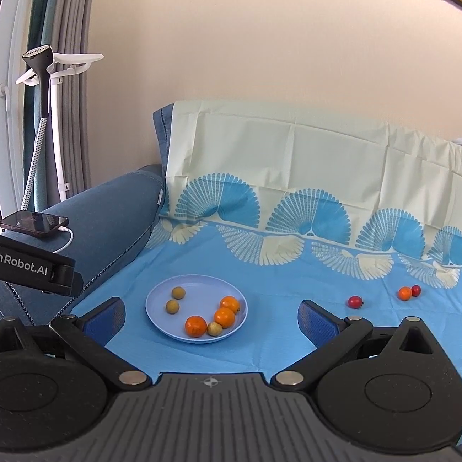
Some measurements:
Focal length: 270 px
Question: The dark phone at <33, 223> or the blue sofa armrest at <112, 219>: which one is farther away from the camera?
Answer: the blue sofa armrest

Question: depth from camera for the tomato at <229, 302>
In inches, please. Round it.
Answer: approximately 19in

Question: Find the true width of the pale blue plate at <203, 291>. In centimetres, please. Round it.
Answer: approximately 19cm

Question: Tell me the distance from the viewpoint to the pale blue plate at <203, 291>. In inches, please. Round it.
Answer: approximately 22in

